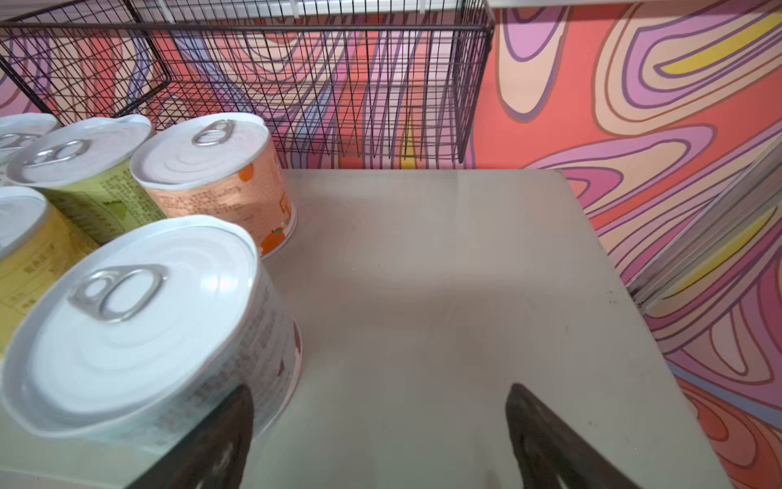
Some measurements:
Say whether the white-lidded can at x=161, y=324 is less than 3 cm from the pincer tips.
Answer: No
What is the full left/right, up/down, forward/back move of the jaws toward the orange can at x=207, y=168?
Answer: 8.7 cm left, 5.5 cm up and 8.7 cm forward
